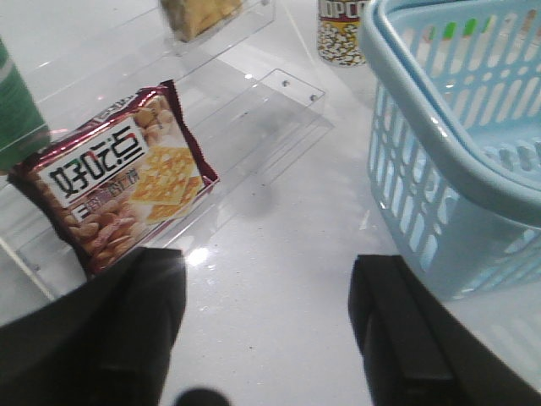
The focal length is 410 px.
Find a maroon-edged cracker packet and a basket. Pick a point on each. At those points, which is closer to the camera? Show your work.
Maroon-edged cracker packet: at (130, 171), depth ≈ 34.3 cm
Basket: at (455, 158), depth ≈ 21.5 cm
Comparison: 21.5 < 34.3
Closer: basket
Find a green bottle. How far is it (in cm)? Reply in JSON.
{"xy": [23, 128], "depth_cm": 31.4}
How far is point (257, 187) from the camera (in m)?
0.440
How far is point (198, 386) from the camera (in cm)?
31.8
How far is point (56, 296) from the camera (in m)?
0.367
